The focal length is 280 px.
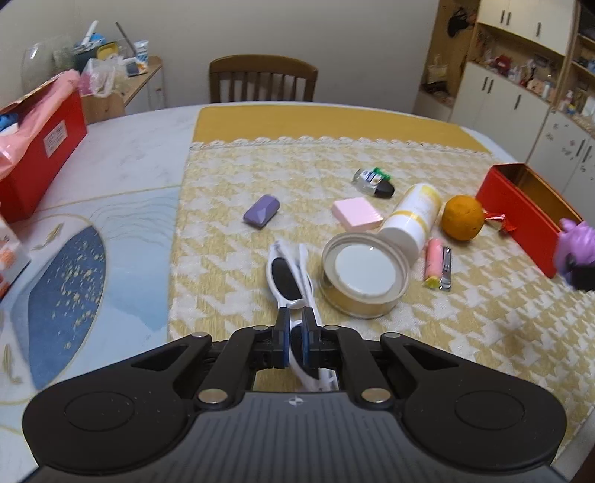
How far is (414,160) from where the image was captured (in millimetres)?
425

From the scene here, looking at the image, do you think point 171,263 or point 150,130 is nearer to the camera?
point 171,263

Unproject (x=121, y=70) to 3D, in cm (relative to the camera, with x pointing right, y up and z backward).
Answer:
(-43.2, 44.1, -48.8)

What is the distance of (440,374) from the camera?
2.48 inches

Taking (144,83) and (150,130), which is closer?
(150,130)

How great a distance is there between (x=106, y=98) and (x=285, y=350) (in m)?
0.64

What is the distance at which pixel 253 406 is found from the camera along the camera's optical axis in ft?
0.18

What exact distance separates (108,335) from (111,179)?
0.24 m

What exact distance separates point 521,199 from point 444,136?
0.33 m

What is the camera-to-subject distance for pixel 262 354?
0.311ft

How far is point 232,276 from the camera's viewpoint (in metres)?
0.23

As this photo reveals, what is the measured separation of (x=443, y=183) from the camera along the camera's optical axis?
385 millimetres

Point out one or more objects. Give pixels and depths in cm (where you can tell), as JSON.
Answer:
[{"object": "yellow checked cloth", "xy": [260, 178], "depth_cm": 33.4}, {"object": "long red box", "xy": [40, 148]}, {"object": "white sunglasses", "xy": [288, 276]}, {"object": "red tin box", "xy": [510, 208], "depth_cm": 30.8}, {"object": "round gold tin", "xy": [366, 278], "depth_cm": 21.7}, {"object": "nail clipper", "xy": [446, 269], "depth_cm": 25.3}]

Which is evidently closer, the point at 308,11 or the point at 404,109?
the point at 308,11

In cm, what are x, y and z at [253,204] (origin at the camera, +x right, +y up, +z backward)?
(-4.5, 4.6, -29.8)

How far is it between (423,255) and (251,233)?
0.582ft

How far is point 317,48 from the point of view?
992mm

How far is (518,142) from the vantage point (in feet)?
5.24
